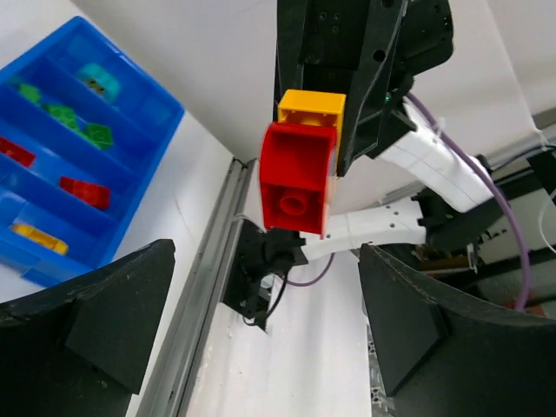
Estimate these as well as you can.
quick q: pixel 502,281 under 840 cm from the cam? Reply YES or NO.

YES

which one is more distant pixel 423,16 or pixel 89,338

pixel 423,16

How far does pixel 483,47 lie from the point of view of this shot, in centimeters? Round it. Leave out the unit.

60

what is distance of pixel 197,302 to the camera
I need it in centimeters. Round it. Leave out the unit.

56

